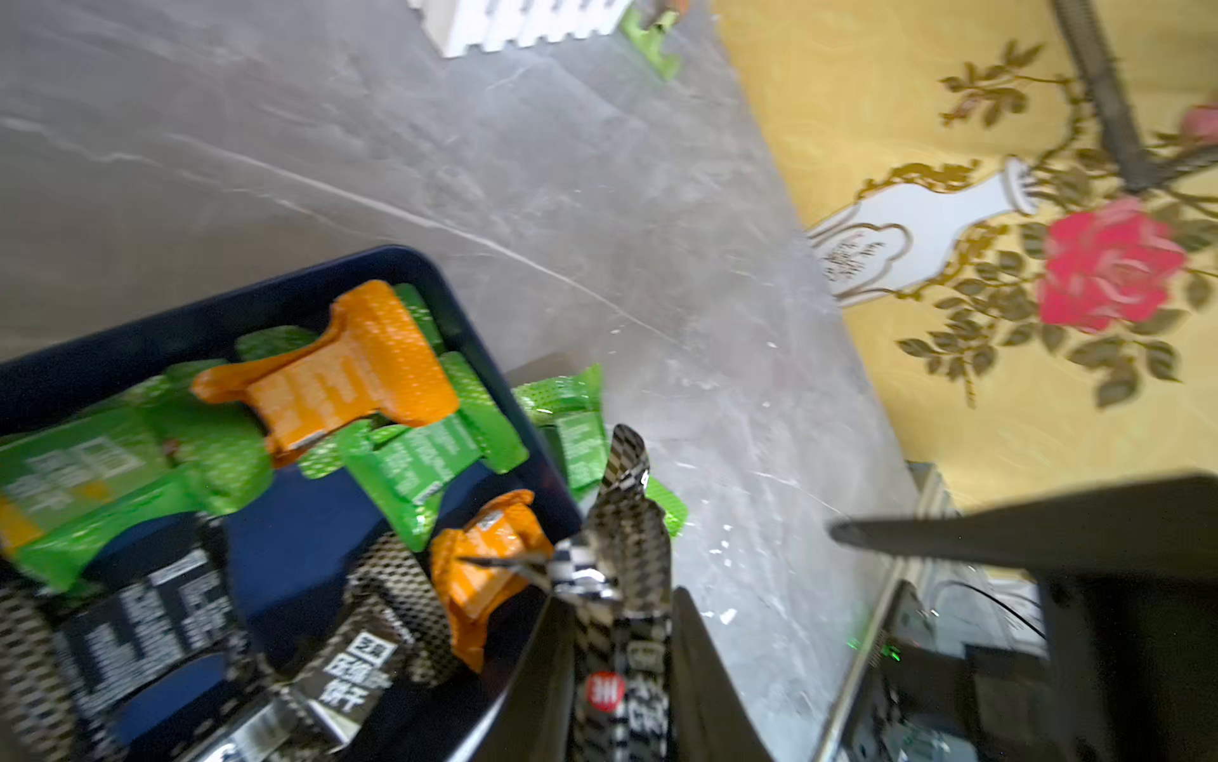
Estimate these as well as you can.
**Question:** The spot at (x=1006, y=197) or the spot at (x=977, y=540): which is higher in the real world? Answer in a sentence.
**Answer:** The one that's higher is the spot at (x=977, y=540).

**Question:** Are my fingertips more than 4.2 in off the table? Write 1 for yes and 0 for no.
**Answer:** 1

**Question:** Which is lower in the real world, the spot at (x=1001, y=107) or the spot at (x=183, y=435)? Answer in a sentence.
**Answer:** Of the spot at (x=1001, y=107) and the spot at (x=183, y=435), the spot at (x=183, y=435) is lower.

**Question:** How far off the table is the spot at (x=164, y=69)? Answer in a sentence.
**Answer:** Relative to the table, the height of the spot at (x=164, y=69) is 0.0 in.

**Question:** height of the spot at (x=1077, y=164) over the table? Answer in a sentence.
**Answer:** Measured up from the table, the spot at (x=1077, y=164) is at 9.3 in.

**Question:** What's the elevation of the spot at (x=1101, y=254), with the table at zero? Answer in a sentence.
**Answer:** The spot at (x=1101, y=254) is 9.0 in above the table.

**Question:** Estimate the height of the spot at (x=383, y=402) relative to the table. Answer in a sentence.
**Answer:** The spot at (x=383, y=402) is 1.5 in above the table.

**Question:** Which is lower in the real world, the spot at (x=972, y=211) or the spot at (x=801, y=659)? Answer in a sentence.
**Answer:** Of the spot at (x=972, y=211) and the spot at (x=801, y=659), the spot at (x=801, y=659) is lower.

